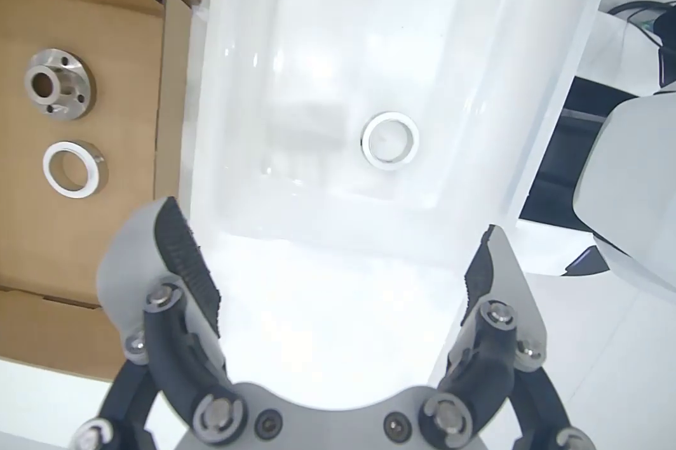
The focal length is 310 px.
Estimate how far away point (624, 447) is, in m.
1.587
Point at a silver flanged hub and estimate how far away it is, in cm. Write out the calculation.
Position in the image: (58, 84)
Edge pixels: (39, 51), (77, 117)
Span in the image = √((77 - 39)² + (117 - 51)²) = 76 px
Physical span ≈ 5.8 cm
Depth = focal length × physical span / span in the image = 310 × 5.8 / 76 = 23.7 cm
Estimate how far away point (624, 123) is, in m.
0.292
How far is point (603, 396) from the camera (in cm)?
139.1
